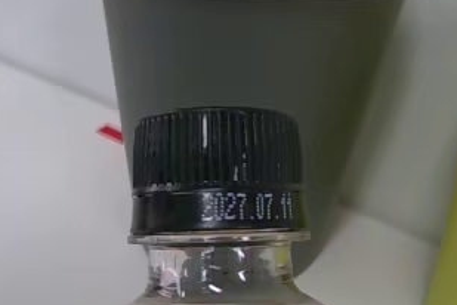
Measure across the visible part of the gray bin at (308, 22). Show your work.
Actual span ≈ 16.7 cm
Edges: (105, 16), (360, 108)
Span in pixels = √((360 − 105)² + (108 − 16)²) = 271 px
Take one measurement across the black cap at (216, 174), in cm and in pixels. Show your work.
Actual span ≈ 2.2 cm
Edges: (214, 109), (219, 232)
Span in pixels = √((219 − 214)² + (232 − 109)²) = 123 px
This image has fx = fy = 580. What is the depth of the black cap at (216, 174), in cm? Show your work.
Depth = focal length × actual span ÷ span in pixels = 580 × 2.2 ÷ 123 = 10.4 cm
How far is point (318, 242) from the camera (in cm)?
47.5
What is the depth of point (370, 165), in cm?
50.1
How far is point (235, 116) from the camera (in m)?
0.105
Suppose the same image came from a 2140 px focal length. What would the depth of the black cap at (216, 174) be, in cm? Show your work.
Depth = focal length × actual span ÷ span in pixels = 2140 × 2.2 ÷ 123 = 38.3 cm
